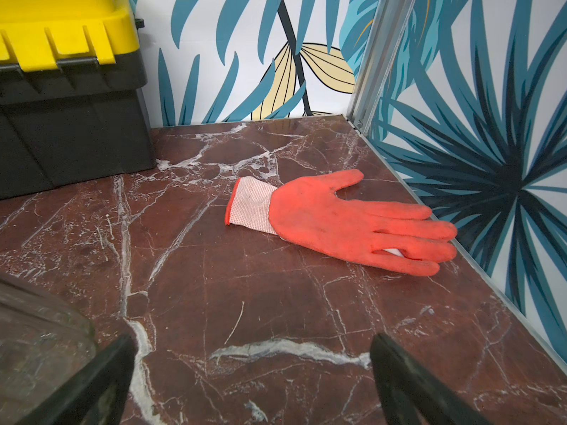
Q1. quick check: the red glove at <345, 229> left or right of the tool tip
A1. right

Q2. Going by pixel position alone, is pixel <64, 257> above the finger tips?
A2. yes

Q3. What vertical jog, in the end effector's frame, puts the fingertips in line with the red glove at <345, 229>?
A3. down by 3.9 centimetres

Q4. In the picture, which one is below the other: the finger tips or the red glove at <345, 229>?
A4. the finger tips

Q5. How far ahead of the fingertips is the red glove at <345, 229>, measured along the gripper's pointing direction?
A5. roughly 15.0 centimetres

